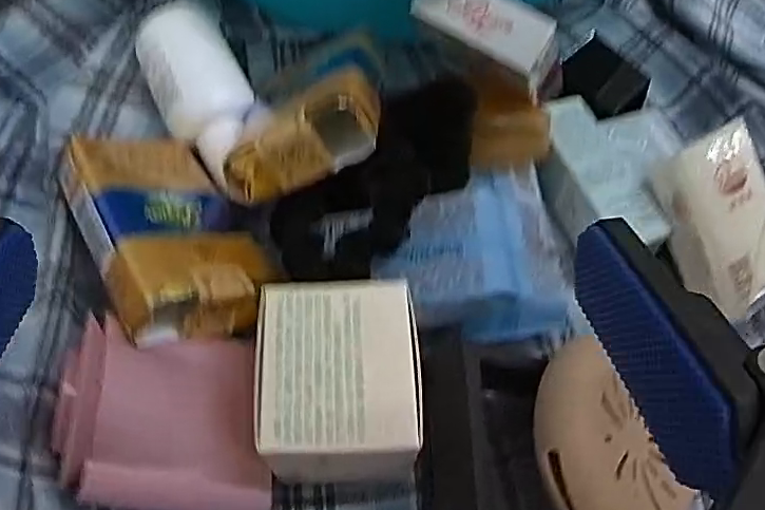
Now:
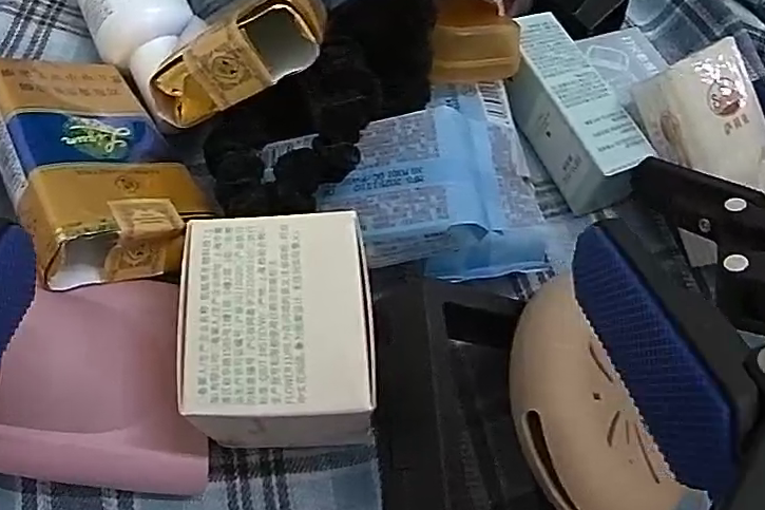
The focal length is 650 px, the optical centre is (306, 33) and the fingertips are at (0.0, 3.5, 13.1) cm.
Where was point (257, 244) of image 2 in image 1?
[323, 307]
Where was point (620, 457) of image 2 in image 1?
[628, 490]
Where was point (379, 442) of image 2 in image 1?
[420, 478]
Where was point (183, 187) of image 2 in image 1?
[251, 256]
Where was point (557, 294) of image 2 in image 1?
[576, 351]
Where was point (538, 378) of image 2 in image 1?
[558, 423]
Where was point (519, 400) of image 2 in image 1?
[542, 442]
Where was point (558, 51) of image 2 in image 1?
[585, 135]
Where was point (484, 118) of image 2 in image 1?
[516, 197]
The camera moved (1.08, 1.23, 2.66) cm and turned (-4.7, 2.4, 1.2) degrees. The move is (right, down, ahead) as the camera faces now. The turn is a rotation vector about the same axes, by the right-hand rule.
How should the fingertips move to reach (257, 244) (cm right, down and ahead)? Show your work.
Match in image 1: (323, 307)
Lens distortion: too large to triangulate
Estimated depth: about 14.8 cm
Right of the camera: about -1.2 cm
Down from the camera: about 5.0 cm
From the fingertips = (right, down, depth) - fingertips = (-1.2, 5.0, 14.8) - (0.0, 3.5, 13.1) = (-1.2, 1.5, 1.7) cm
Between the fingers? no
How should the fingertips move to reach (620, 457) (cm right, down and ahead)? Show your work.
Match in image 1: (628, 490)
Lens distortion: too large to triangulate
Estimated depth: about 11.8 cm
Right of the camera: about 7.6 cm
Down from the camera: about 10.2 cm
From the fingertips = (right, down, depth) - fingertips = (7.6, 10.2, 11.8) - (0.0, 3.5, 13.1) = (7.6, 6.7, -1.3) cm
Between the fingers? no
